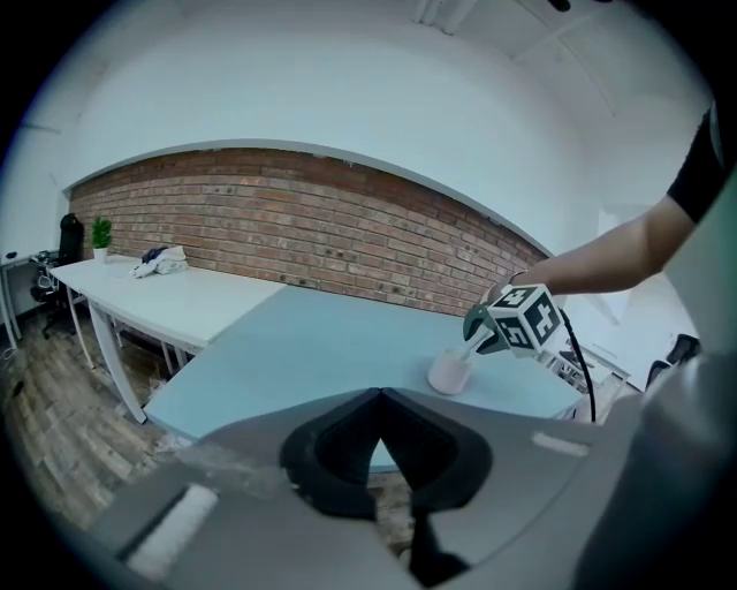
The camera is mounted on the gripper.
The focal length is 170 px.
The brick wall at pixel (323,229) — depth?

77.9 cm.

